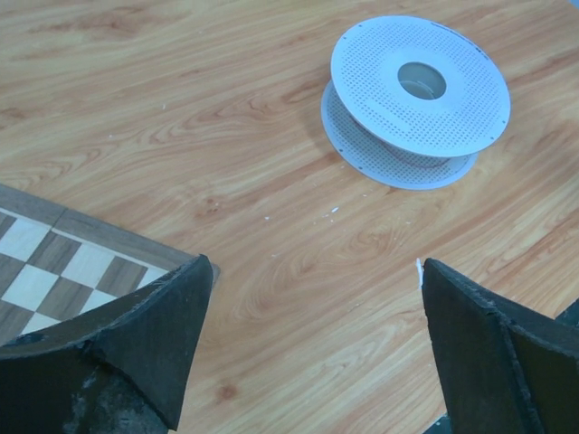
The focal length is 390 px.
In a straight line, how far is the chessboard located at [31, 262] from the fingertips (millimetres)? 280
